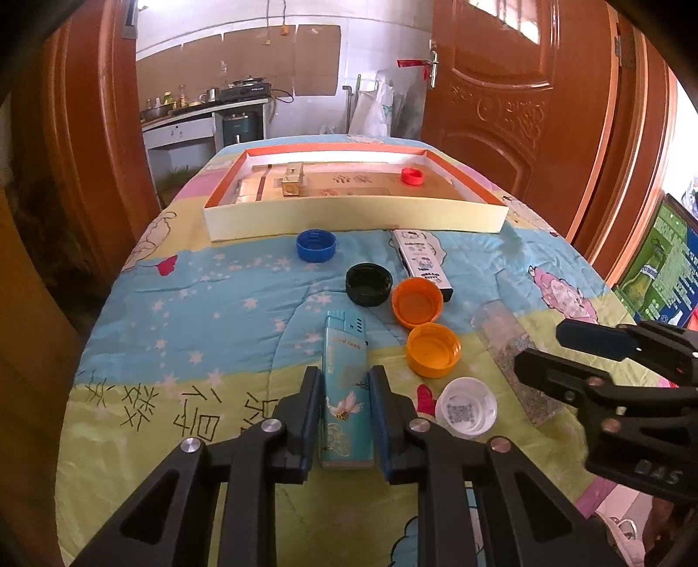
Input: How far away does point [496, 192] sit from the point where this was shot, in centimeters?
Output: Maybe 37.6cm.
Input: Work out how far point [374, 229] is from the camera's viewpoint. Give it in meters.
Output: Approximately 0.235m.
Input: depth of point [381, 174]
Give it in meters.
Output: 0.327m, roughly.
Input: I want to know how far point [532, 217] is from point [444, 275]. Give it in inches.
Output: Approximately 10.8in.
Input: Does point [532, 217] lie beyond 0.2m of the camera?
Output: Yes.
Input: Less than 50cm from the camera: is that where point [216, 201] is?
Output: Yes.
